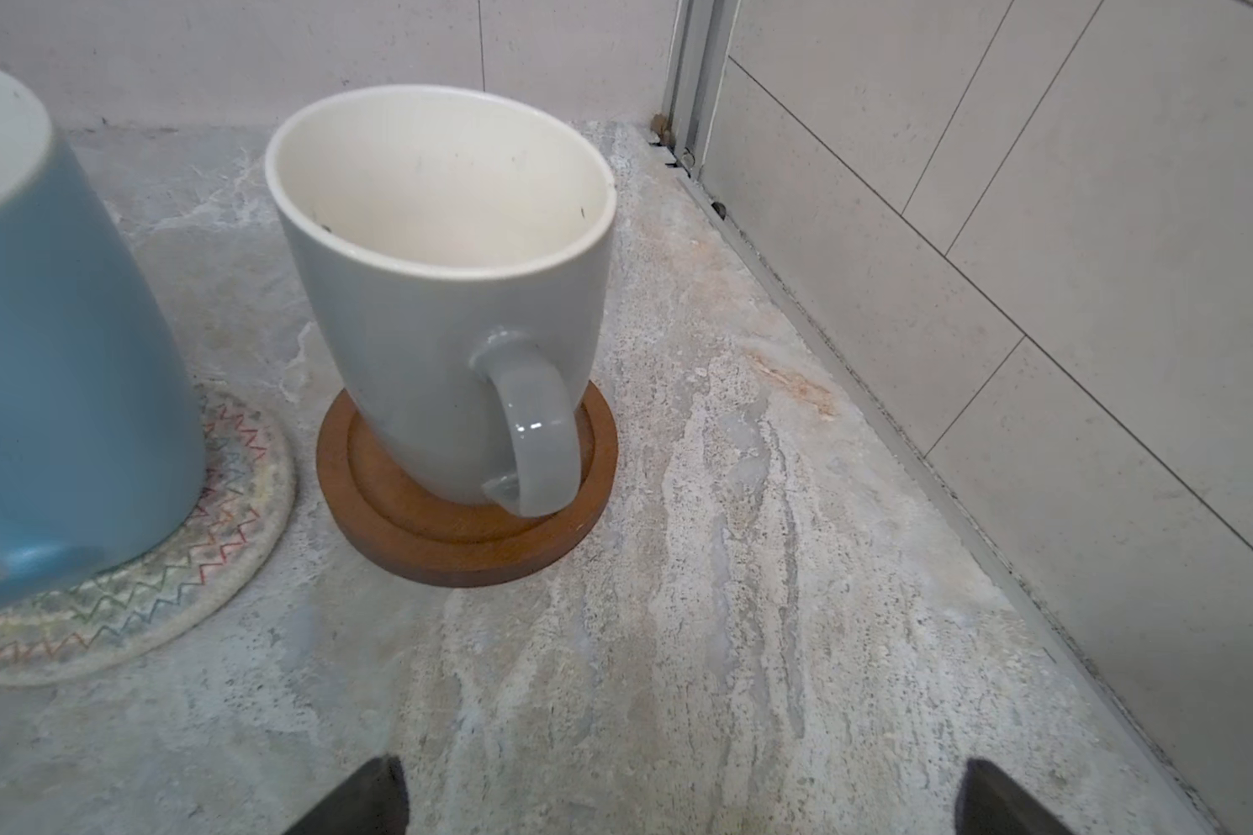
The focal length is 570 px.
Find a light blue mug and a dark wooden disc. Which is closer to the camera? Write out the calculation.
Light blue mug: pixel (42, 404), depth ≈ 12.2 cm
Dark wooden disc: pixel (435, 541), depth ≈ 18.9 cm
Depths: 12.2 < 18.9
Answer: light blue mug
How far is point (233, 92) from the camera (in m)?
0.347
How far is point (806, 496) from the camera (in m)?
0.247
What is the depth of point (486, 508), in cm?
20.1
